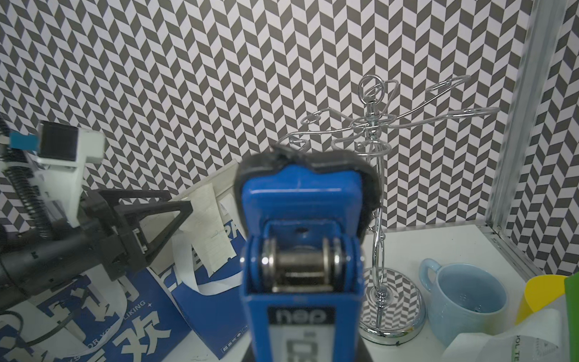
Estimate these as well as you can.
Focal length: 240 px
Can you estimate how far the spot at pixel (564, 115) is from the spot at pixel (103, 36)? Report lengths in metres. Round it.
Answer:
0.83 metres
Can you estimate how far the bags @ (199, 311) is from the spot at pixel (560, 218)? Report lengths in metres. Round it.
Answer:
0.62 metres
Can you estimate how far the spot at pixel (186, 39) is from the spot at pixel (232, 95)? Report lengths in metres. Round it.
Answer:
0.13 metres
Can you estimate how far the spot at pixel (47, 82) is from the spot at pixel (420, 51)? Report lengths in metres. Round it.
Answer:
0.78 metres
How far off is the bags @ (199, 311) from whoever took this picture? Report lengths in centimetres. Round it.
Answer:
39 centimetres
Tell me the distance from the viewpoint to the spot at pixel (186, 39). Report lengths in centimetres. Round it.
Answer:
48 centimetres
